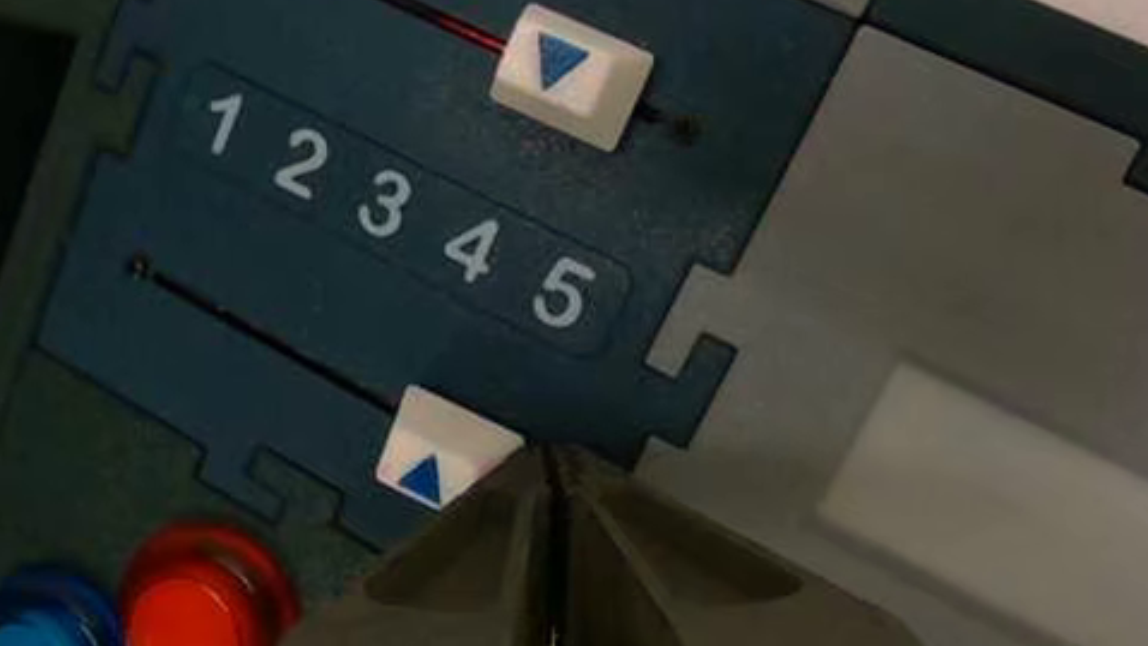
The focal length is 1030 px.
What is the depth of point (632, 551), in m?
0.10
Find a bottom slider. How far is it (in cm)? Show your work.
Location: (450, 445)
Endpoints: (423, 502), (467, 411)
Size in pixels = sqrt((467 - 423)^2 + (502 - 411)^2) = 101 px
Physical size ≈ 1.5 cm
Distance = focal length * physical size / size in pixels = 1030 * 1.5 / 101 = 15.3 cm
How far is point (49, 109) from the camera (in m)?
0.20
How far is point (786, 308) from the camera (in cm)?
14.1
